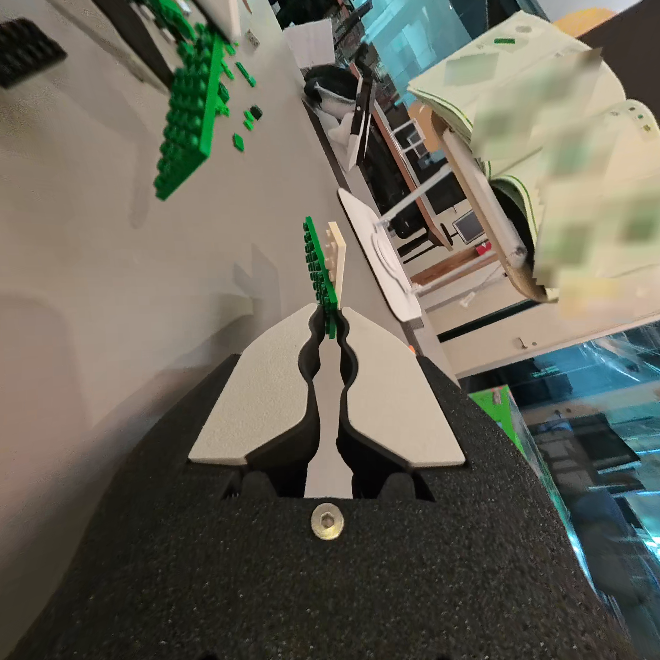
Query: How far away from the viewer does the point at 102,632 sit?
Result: 3.8 cm
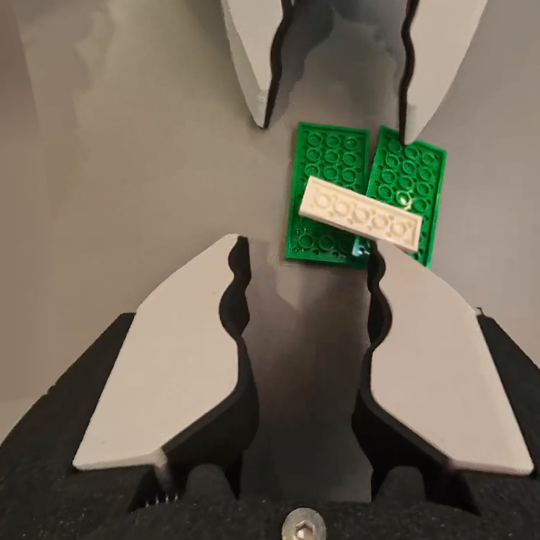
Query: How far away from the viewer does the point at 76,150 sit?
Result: 16.9 cm
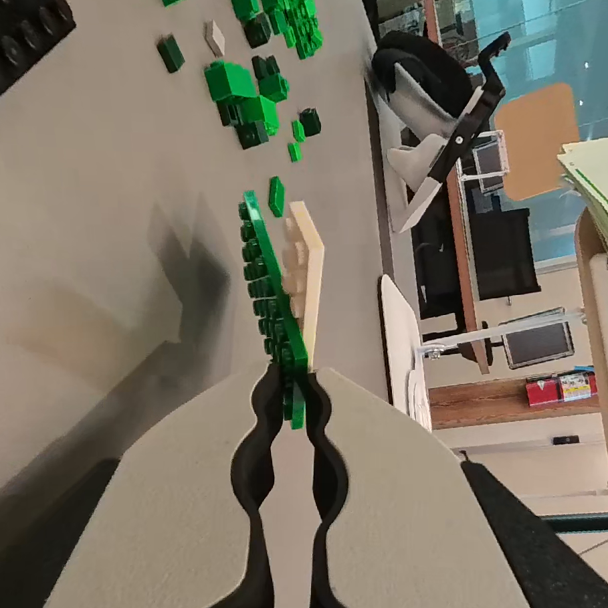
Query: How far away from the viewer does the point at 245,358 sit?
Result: 18.6 cm
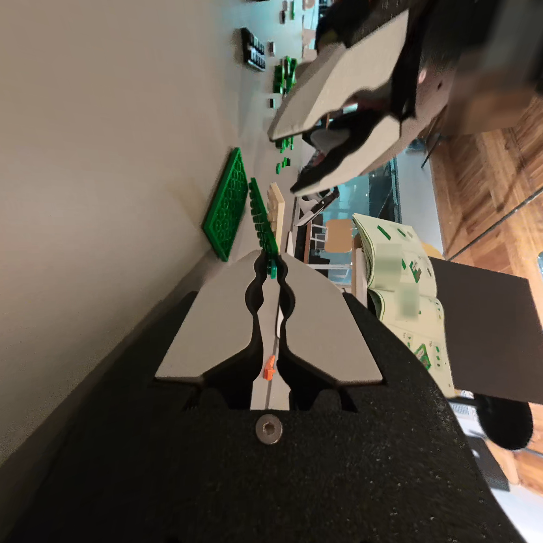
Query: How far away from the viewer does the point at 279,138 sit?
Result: 14.0 cm
